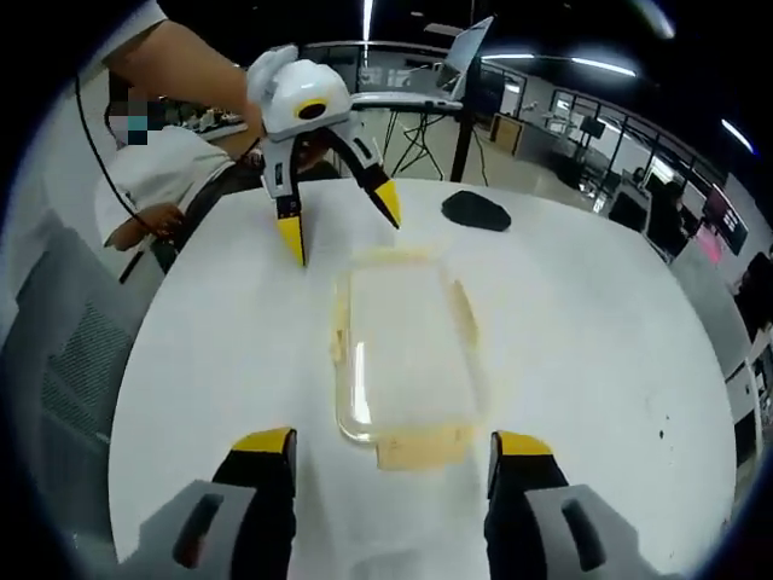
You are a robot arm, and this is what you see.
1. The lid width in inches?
4.5 inches
